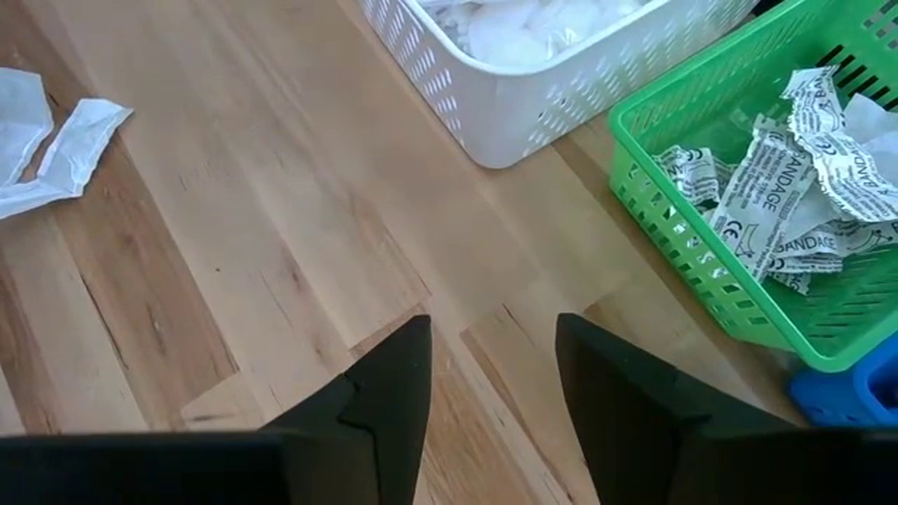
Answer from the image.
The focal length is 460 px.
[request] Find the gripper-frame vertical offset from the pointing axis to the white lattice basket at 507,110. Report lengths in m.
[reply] 0.046 meters up
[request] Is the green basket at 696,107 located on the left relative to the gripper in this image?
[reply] Nope
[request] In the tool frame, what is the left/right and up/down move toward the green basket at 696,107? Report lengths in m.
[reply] 0.094 meters right, then 0.046 meters up
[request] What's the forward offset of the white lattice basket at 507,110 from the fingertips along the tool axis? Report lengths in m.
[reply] 0.073 meters
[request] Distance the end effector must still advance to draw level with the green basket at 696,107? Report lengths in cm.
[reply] 11.4 centimeters
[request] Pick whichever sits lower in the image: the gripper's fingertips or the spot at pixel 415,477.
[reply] The spot at pixel 415,477
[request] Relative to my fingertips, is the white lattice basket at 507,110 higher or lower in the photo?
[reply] Higher
